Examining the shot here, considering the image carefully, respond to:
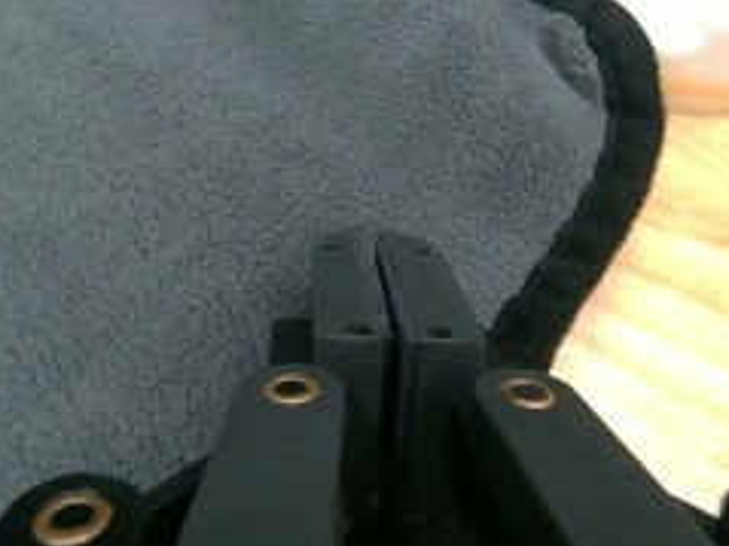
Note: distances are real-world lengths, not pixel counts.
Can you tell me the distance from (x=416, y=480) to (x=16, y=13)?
0.365ft

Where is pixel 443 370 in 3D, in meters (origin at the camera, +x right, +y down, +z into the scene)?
(0.009, 0.011, 0.074)

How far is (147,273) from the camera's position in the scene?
0.095 m

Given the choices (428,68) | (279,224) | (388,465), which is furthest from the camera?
(428,68)

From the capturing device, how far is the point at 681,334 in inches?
4.96

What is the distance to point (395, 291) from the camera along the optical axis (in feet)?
0.276

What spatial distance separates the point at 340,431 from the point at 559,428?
0.068 ft

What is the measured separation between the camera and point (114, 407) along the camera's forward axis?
0.086 meters

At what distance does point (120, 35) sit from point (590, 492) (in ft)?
0.363

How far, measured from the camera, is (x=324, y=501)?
5.3 centimetres

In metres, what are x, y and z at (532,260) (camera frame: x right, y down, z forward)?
(0.026, -0.002, 0.106)

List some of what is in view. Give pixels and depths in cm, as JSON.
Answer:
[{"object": "towel", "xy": [53, 175], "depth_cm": 10.0}]

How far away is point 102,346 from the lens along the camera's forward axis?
3.51 inches

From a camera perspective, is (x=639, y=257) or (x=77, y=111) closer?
(x=77, y=111)

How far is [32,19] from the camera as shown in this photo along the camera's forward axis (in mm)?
120

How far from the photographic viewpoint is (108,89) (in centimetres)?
11.2

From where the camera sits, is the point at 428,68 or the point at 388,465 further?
the point at 428,68

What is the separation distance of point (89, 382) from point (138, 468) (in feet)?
0.044
